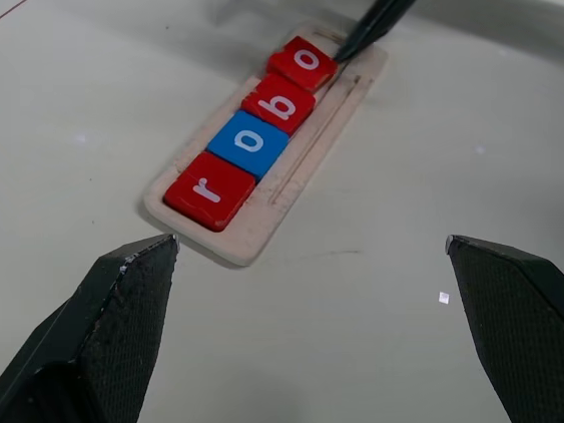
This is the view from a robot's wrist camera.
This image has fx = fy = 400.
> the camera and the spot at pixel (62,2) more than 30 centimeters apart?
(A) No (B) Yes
(A) No
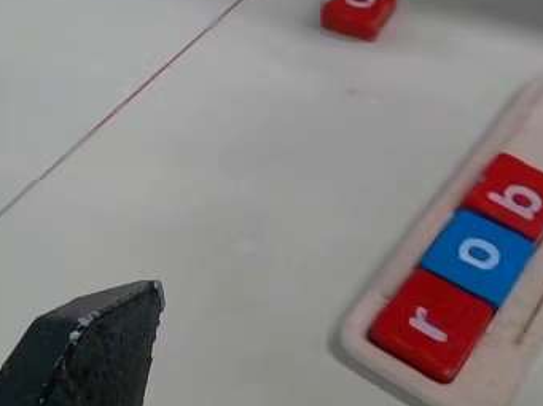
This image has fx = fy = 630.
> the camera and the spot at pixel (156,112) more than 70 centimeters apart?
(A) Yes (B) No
(B) No
